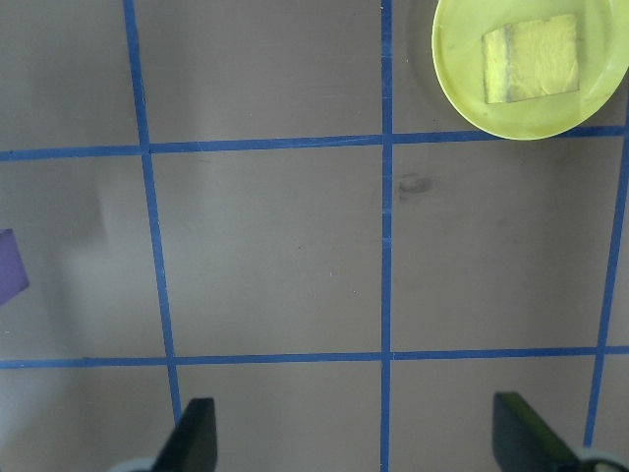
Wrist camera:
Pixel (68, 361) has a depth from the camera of 52.5 cm.
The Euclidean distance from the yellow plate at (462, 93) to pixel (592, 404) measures 38.7 cm.
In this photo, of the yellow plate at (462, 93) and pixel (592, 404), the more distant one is pixel (592, 404).
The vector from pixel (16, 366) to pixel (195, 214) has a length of 28.9 cm.
